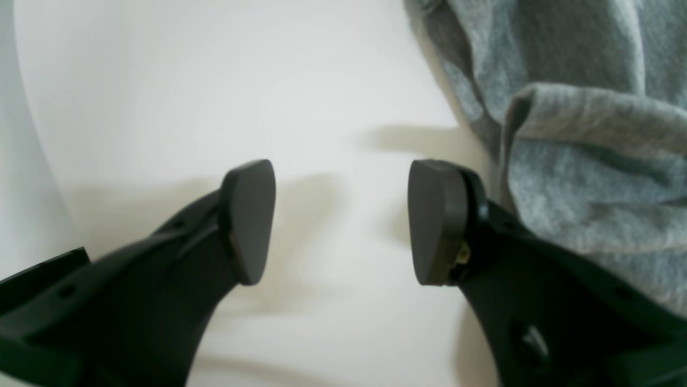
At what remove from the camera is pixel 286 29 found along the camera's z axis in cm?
15.2

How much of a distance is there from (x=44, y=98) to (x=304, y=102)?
0.752ft

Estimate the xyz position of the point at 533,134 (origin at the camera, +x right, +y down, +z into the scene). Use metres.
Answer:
(0.064, -0.022, 0.101)

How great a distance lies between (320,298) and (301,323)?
28 mm

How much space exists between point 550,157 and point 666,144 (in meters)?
0.032

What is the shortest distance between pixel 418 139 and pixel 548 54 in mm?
61

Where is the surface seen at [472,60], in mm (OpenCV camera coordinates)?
(54, -59, 127)

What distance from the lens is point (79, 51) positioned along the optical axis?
204 millimetres

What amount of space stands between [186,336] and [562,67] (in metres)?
0.157

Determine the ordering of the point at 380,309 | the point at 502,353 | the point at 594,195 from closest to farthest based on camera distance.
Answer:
the point at 502,353 → the point at 594,195 → the point at 380,309

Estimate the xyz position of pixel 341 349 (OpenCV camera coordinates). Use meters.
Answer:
(-0.005, 0.103, 0.197)

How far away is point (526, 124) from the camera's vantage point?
0.096 m

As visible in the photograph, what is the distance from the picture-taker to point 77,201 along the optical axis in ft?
0.809

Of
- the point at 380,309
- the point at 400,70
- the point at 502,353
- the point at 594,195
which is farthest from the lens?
the point at 380,309

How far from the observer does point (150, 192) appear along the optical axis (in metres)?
0.218

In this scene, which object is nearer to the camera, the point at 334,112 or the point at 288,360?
the point at 334,112

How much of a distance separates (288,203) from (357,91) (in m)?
0.078

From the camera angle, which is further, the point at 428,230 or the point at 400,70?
the point at 400,70

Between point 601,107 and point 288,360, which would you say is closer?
point 601,107

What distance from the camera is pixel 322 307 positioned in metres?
0.193

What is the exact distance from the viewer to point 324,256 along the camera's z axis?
18.2 cm

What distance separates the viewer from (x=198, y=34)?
0.170 metres

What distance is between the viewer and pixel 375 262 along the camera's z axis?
171 millimetres
